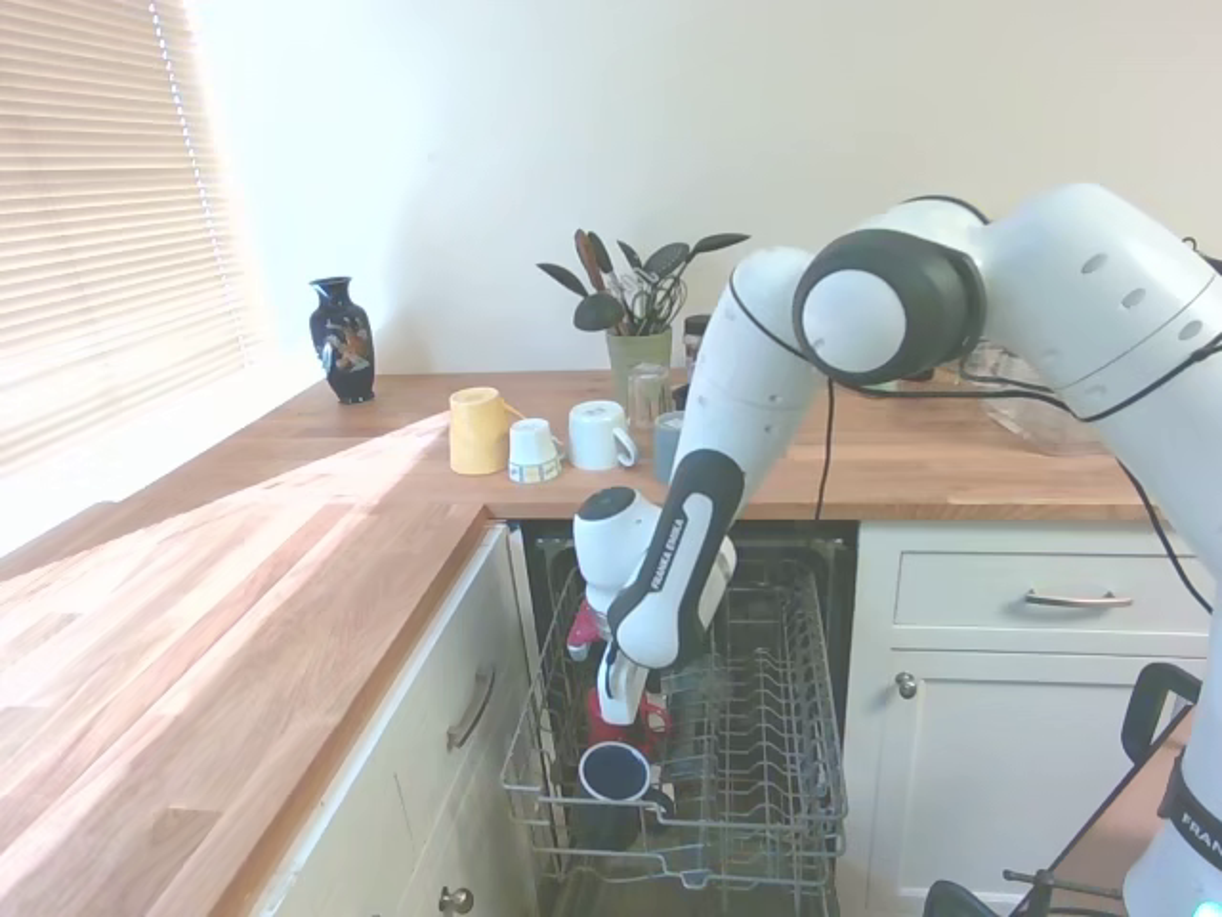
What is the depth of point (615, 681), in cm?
85.3
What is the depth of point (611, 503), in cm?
82.7
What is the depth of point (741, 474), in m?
0.66
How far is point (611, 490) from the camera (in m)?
0.85
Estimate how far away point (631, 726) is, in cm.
94.2
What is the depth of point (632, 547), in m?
0.83
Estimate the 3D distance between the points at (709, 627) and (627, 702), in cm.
18.0
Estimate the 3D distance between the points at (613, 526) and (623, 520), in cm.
1.2
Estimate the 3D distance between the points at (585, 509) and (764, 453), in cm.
24.1
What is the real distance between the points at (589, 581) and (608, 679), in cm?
10.9
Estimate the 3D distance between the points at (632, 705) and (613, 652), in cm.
7.3
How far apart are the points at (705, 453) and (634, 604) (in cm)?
17.6
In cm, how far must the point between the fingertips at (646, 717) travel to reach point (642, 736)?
5.8
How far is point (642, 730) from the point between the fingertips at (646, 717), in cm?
6.2
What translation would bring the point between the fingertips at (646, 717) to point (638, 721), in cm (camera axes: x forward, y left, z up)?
-7.8, 1.3, 2.2
